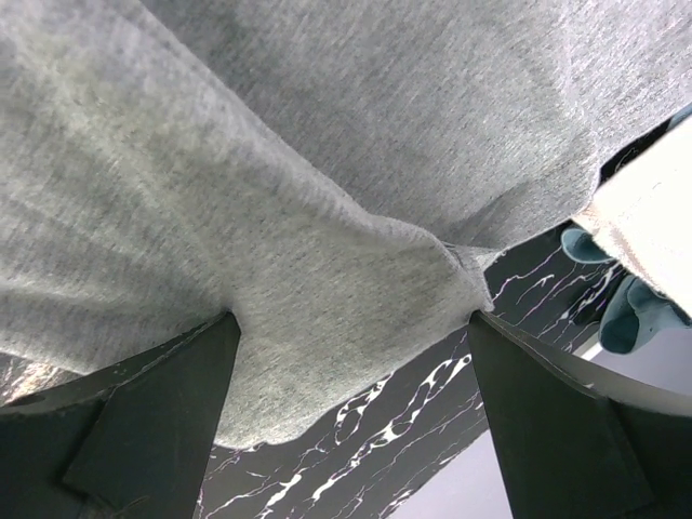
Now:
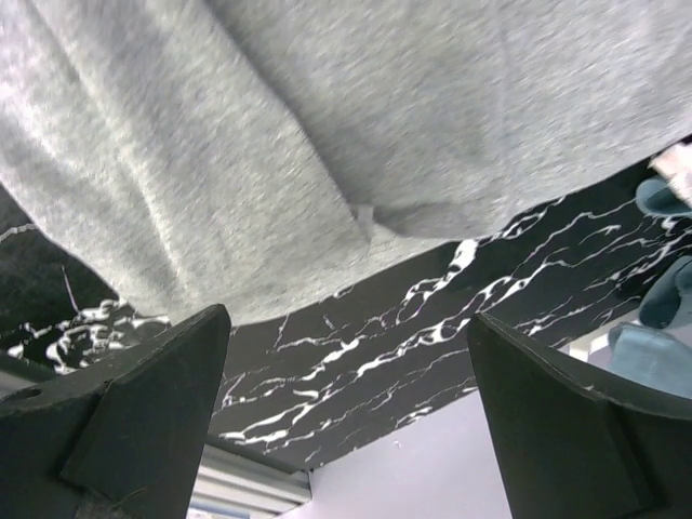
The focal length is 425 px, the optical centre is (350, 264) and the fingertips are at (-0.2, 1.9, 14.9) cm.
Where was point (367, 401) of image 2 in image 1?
[336, 514]
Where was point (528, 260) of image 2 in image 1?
[463, 339]
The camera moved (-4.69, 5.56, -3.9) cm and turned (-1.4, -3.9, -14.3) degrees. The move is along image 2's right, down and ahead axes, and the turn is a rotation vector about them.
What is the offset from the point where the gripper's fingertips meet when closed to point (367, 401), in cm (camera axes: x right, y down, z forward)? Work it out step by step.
In image 1: (336, 514)
Lens distortion: small
With the camera's turn undone = (336, 514) rotated by (1.4, 3.9, 14.3) degrees = (306, 492)
Parallax in y = 492 - 401 = 91 px
Pixels from centre = 492 - 264 = 228 px
Depth = (focal length · move down - pixels from centre · move ahead) / parallax = (425 · 5.56 - 228 · (-3.9)) / 91 = (2363 - (-889.2)) / 91 = 3252.2 / 91 = 35.7 cm
Right of the camera = (x - centre x) · depth / focal length = (367 - 350) · 35.7 / 425 = 1.4 cm
Down from the camera = (y - centre y) · depth / focal length = (401 - 264) · 35.7 / 425 = 11.5 cm
Offset = (right, down, depth) - fingertips = (1.4, 11.5, 35.7) - (-0.2, 1.9, 14.9) = (1.6, 9.6, 20.8) cm
Between the fingers? no
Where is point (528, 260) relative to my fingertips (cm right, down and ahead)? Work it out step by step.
In image 1: (463, 339)
Lens distortion: small
With the camera's turn undone = (463, 339) rotated by (1.4, 3.9, 14.3) degrees = (472, 359)
Parallax in y = 359 - 260 = 99 px
Pixels from centre = 359 - 264 = 95 px
Depth = (focal length · move down - pixels from centre · move ahead) / parallax = (425 · 5.56 - 95 · (-3.9)) / 99 = (2363 - (-370.5)) / 99 = 2733.5 / 99 = 27.6 cm
Right of the camera = (x - centre x) · depth / focal length = (528 - 350) · 27.6 / 425 = 11.6 cm
Down from the camera = (y - centre y) · depth / focal length = (260 - 264) · 27.6 / 425 = -0.3 cm
Offset = (right, down, depth) - fingertips = (11.6, -0.3, 27.6) - (-0.2, 1.9, 14.9) = (11.8, -2.2, 12.7) cm
Between the fingers? no
